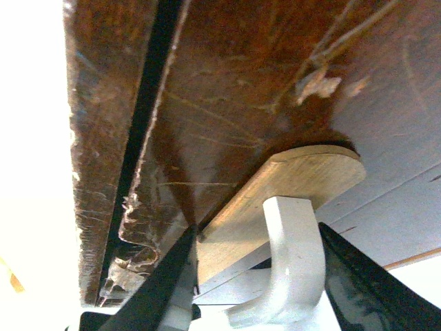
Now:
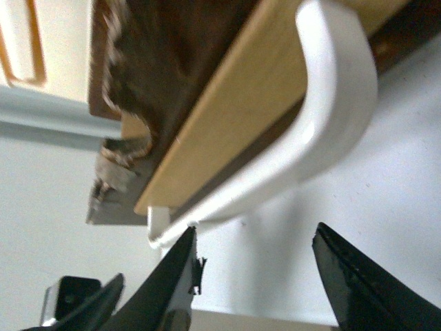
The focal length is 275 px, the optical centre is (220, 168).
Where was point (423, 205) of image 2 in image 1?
out of view
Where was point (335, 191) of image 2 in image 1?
out of view
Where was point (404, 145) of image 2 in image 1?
out of view
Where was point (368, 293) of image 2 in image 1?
on the gripper
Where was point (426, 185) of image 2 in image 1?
out of view
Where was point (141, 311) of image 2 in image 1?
on the gripper
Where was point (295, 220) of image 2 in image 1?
out of view
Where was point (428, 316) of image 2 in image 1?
on the gripper
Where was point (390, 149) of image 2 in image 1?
out of view
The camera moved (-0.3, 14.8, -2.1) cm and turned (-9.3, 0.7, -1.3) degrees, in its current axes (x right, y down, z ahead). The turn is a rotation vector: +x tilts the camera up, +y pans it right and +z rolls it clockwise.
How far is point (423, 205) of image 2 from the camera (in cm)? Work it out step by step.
In image 1: out of view, so can't triangulate
Depth ≈ 17.9 cm
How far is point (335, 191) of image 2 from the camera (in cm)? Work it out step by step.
In image 1: out of view, so can't triangulate
Depth ≈ 24.9 cm
